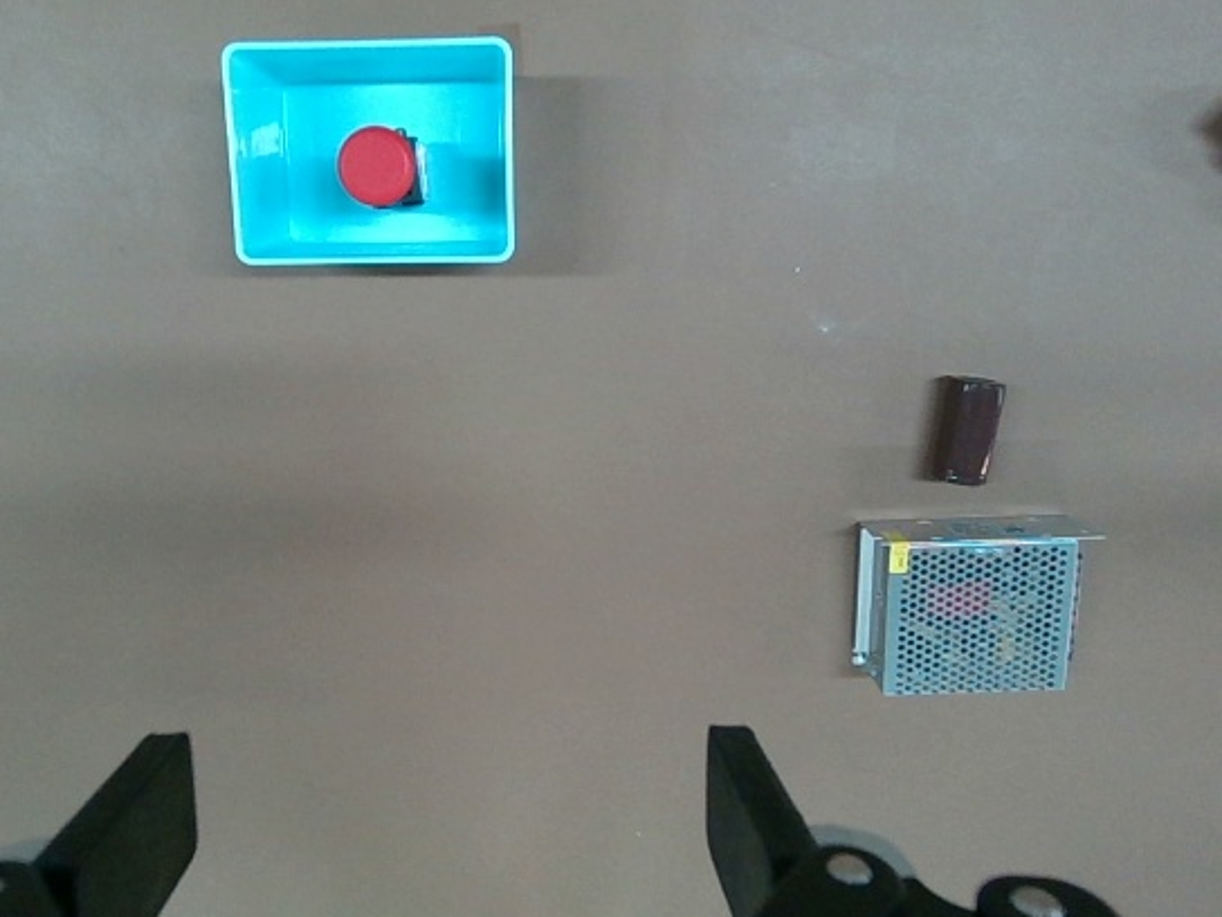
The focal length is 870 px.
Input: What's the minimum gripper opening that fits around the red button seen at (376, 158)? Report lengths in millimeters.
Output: about 39 mm
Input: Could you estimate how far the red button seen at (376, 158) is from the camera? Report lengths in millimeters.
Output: about 430 mm
